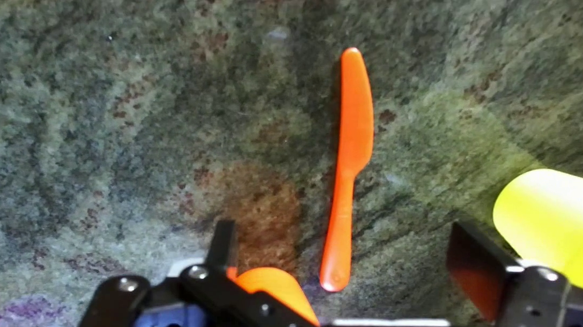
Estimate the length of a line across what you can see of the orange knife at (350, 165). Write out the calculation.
Actual size ≈ 16.9 cm
Edges: (338, 291), (361, 54)
Size in pixels = √((361 − 338)² + (291 − 54)²) = 238 px
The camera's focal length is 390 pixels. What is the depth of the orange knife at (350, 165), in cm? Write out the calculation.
Depth = focal length × actual size ÷ size in pixels = 390 × 16.9 ÷ 238 = 27.7 cm
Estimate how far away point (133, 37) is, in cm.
21.5
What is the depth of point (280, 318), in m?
0.088
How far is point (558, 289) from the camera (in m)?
0.108
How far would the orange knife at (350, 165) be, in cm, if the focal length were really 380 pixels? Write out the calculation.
Depth = focal length × actual size ÷ size in pixels = 380 × 16.9 ÷ 238 = 27.0 cm
